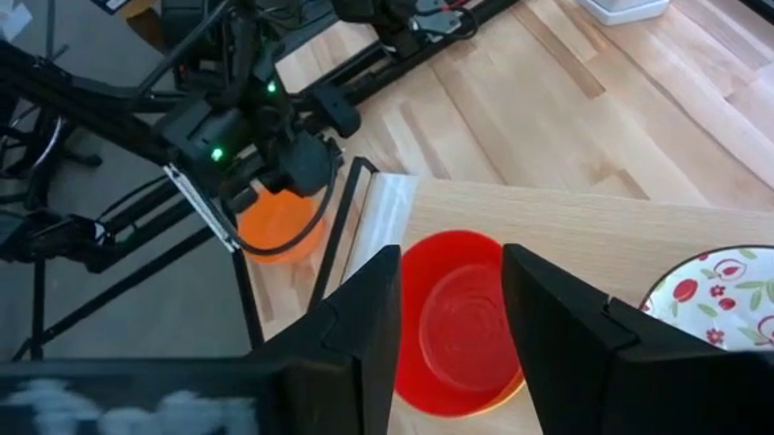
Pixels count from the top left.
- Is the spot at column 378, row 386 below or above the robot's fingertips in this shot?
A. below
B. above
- A
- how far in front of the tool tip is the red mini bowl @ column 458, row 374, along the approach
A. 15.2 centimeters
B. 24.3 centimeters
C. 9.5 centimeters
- A
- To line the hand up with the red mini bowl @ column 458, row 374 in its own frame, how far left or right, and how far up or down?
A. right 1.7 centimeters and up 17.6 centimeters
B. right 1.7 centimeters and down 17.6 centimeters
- B
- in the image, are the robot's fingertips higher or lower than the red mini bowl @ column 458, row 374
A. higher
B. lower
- A
